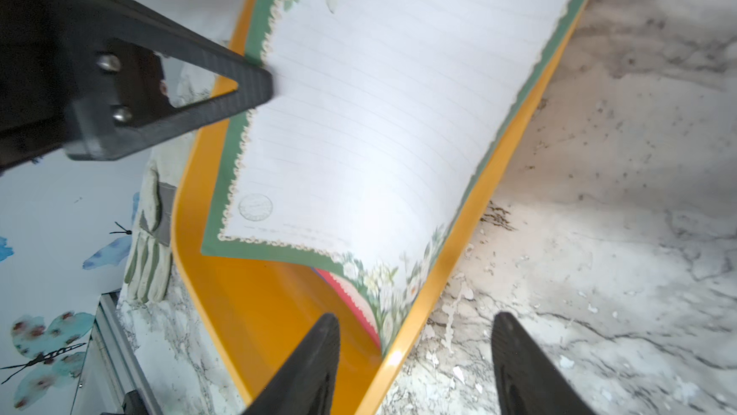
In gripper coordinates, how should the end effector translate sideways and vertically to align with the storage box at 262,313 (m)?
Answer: The gripper should go 0.116 m left and 0.107 m down.
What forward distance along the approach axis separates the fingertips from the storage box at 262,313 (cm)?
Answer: I'd say 9.0 cm.
